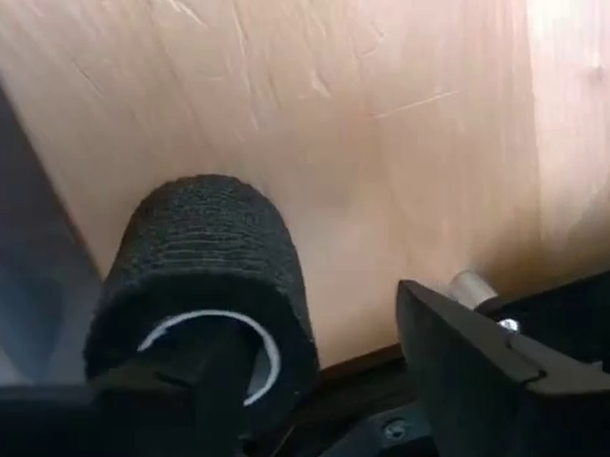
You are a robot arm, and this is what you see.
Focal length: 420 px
**Estimate depth: the surface at column 109, row 347.**
0.073 m from the camera.

**How far is the surface at column 40, row 274 from me, looking through this camera?**
0.117 m.

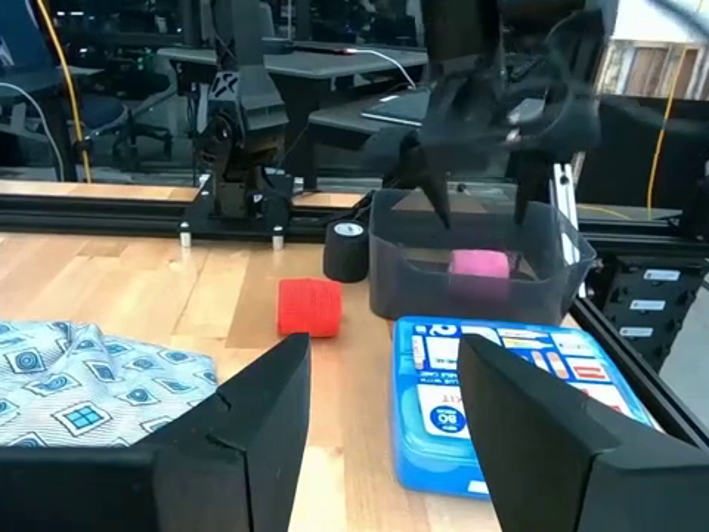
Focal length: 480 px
**Estimate depth: the surface at column 578, row 266.**
0.416 m from the camera.

**How far is the surface at column 486, row 284 from me, looking through this camera?**
0.414 m.

